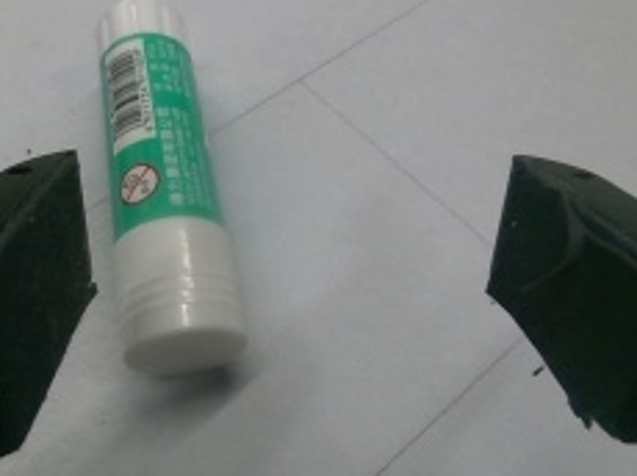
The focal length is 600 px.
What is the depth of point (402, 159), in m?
0.161
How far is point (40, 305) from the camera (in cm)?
8.9
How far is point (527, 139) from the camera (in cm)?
16.4
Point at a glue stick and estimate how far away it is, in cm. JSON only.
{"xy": [181, 311], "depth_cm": 11.4}
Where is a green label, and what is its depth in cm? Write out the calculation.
Location: (159, 172)
Edges: (110, 138), (200, 123)
Size in the image = √((200 - 110)² + (138 - 123)²) = 91 px
Actual size ≈ 2.1 cm
Depth = focal length × actual size / size in the image = 600 × 2.1 / 91 = 13.8 cm
